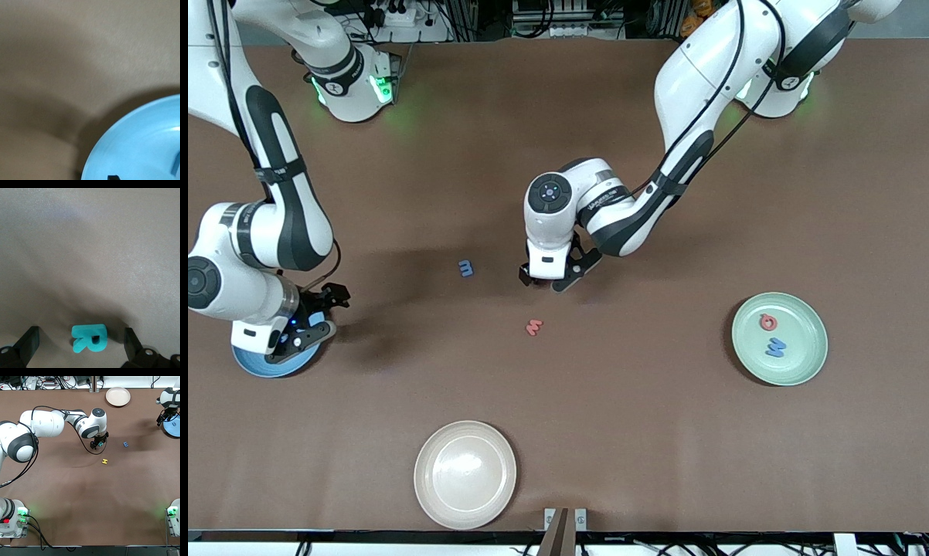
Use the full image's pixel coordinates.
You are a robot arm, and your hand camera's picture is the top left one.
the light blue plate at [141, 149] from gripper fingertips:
10.5 centimetres.
